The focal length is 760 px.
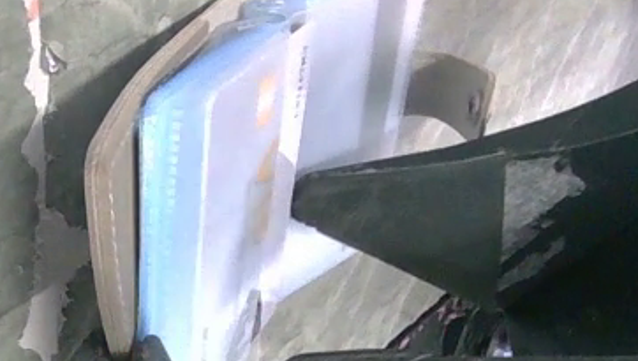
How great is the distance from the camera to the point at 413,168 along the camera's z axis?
20.1 centimetres

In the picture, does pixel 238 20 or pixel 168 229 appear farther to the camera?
pixel 238 20

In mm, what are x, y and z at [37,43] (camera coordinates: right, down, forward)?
(-49, -25, 130)

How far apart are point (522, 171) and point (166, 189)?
0.10 m

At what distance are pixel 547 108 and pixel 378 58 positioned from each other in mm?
230

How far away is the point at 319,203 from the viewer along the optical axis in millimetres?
206

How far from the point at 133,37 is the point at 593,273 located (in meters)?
0.14

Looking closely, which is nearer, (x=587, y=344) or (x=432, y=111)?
(x=587, y=344)

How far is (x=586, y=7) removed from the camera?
420mm

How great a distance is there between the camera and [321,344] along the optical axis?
0.29 metres

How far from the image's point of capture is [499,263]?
21.8 centimetres

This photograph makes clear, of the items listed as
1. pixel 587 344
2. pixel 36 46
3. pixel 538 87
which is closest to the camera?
pixel 36 46

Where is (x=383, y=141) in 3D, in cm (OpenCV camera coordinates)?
(1.8, -1.1, 24.4)

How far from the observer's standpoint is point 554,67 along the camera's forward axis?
414mm

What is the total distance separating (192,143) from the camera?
0.14 metres

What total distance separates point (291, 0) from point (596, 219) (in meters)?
0.10

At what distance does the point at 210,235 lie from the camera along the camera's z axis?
15.7cm

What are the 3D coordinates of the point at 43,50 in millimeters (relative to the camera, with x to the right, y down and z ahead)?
(-49, -24, 131)

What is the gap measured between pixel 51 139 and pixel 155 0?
35mm

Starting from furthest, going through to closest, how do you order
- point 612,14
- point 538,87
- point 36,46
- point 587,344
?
point 612,14 → point 538,87 → point 587,344 → point 36,46

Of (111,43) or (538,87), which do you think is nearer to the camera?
(111,43)

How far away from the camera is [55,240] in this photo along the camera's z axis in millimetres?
150

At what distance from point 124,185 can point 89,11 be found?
3.4cm
